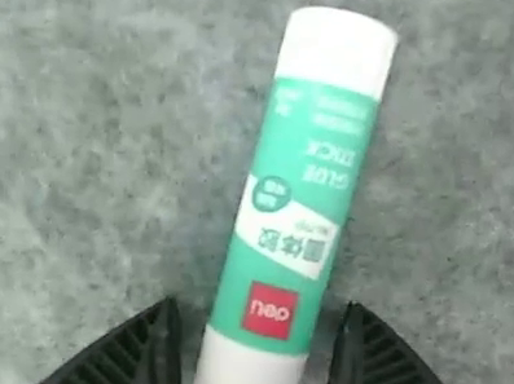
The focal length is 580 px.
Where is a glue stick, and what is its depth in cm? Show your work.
Position in the image: (289, 229)
Edge pixels: (236, 221), (335, 249)
Span in the image = √((335 − 236)² + (249 − 221)²) = 103 px
Actual span ≈ 2.0 cm
Distance from the camera = focal length × actual span / span in the image = 580 × 2.0 / 103 = 11.3 cm
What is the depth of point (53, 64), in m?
0.11
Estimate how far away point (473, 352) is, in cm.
12.8
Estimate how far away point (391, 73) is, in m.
0.12
